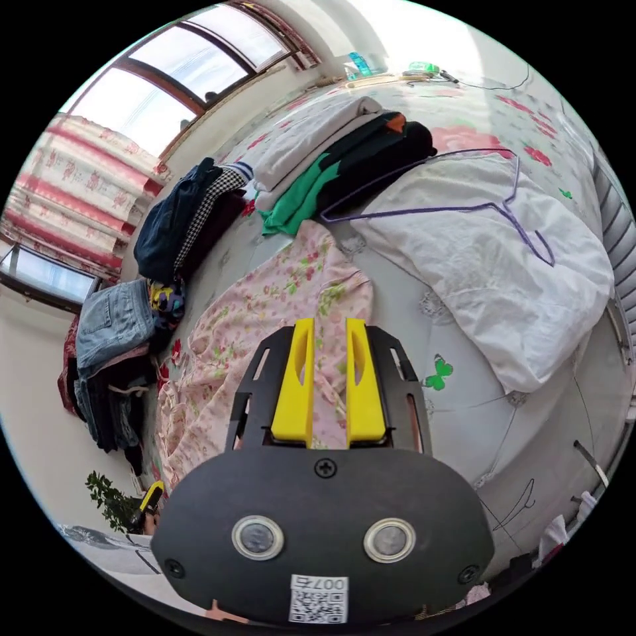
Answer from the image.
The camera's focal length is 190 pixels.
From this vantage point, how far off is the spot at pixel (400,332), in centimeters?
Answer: About 23.3 cm.
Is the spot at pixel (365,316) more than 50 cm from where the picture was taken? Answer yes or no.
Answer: no
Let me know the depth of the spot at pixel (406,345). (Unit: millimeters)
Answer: That's 225 mm.
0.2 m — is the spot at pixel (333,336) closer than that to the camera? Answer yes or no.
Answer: no
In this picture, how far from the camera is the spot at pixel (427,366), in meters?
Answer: Roughly 0.206 m.
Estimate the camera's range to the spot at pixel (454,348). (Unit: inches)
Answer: Around 7.7 in.
